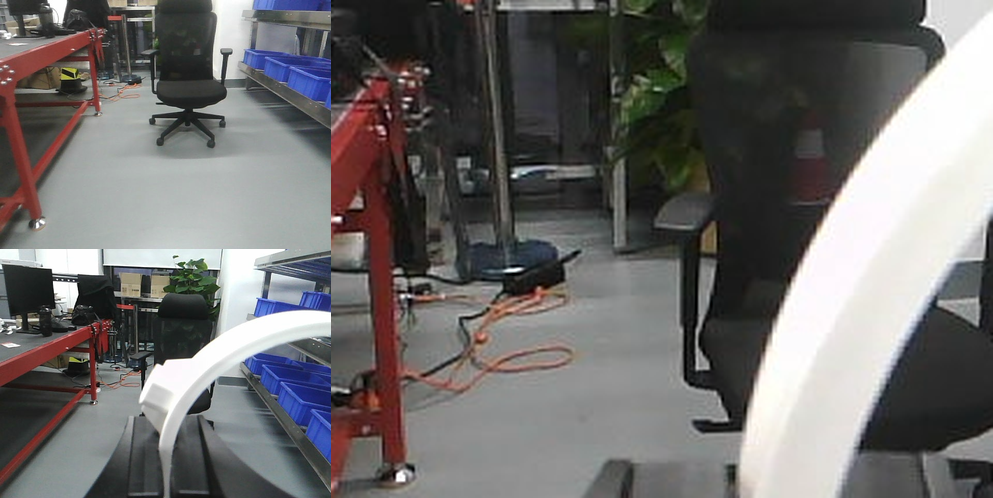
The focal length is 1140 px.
Operator: Estimate the distance from the camera to the spot at pixel column 489, row 327.
Options: 4.8 m | 1.9 m | 7.6 m | 3.1 m
Robot: 3.1 m
Operator: What's the camera's distance to the spot at pixel column 536, row 312?
Options: 3.1 m | 8.8 m | 6.3 m | 4.4 m
Robot: 3.1 m
Operator: Calculate the distance from the spot at pixel column 385, row 290 to the white curved PVC pipe at column 966, row 143.
Options: 8.0 m | 1.2 m | 4.2 m | 2.3 m
Robot: 2.3 m
Operator: The spot at pixel column 733, row 31 and the spot at pixel column 489, row 327: distance?
Options: 1.3 m | 1.8 m
Robot: 1.3 m
Operator: Can you tell how far the spot at pixel column 385, row 290 is from the camera?
Options: 2.3 m | 1.0 m | 1.5 m | 3.3 m
Robot: 2.3 m
Operator: How far is the spot at pixel column 782, row 72 located from the spot at pixel column 482, row 342?
Options: 4.1 m | 2.3 m | 0.7 m | 1.2 m
Robot: 1.2 m
Operator: Work out how far the spot at pixel column 733, row 31 is from the camera's viewpoint.
Options: 4.2 m | 2.1 m | 0.5 m | 1.0 m
Robot: 2.1 m
